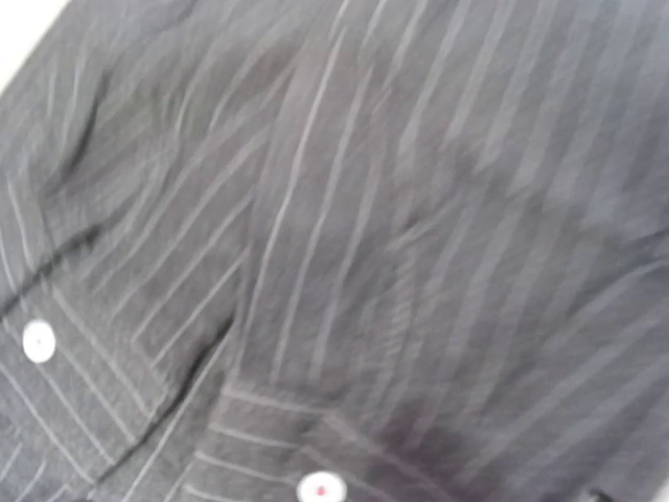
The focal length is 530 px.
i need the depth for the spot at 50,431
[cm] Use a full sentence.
The estimated depth of the spot at 50,431 from the camera is 17.3 cm.
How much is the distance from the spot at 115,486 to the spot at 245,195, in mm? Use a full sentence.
In the real scene, the spot at 115,486 and the spot at 245,195 are separated by 110 mm, point to point.
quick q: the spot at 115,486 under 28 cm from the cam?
yes
